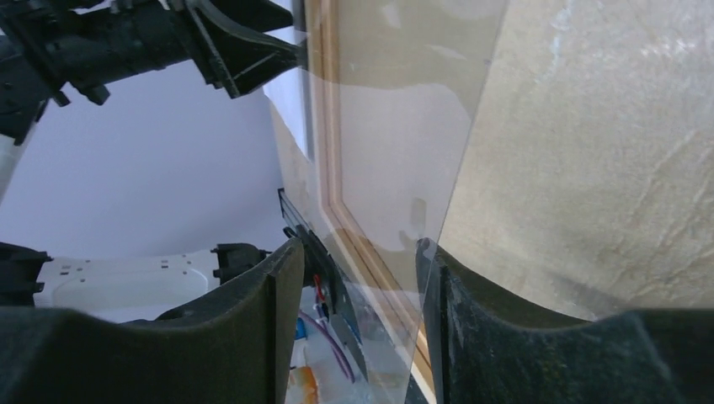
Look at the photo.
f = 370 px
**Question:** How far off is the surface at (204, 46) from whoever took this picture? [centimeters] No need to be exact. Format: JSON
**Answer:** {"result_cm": 31}

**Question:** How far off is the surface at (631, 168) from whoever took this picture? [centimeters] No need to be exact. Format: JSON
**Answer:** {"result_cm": 10}

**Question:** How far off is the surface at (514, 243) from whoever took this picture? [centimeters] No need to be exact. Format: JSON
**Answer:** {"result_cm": 16}

